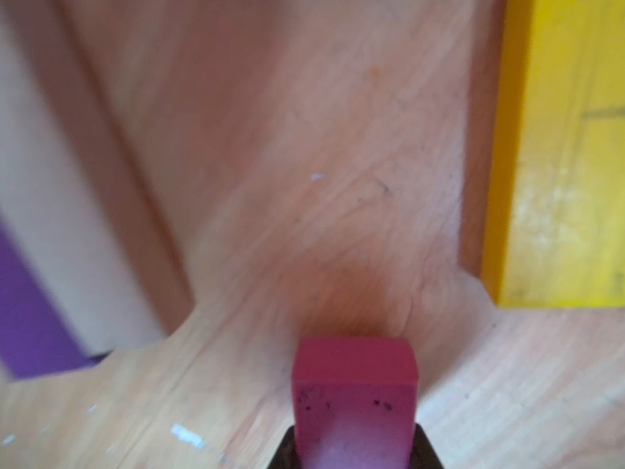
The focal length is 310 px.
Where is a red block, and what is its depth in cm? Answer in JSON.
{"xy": [354, 376], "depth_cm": 7.1}
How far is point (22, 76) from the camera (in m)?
0.06
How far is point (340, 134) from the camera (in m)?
0.08
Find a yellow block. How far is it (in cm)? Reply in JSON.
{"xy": [600, 50], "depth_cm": 5.4}
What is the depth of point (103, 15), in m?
0.07
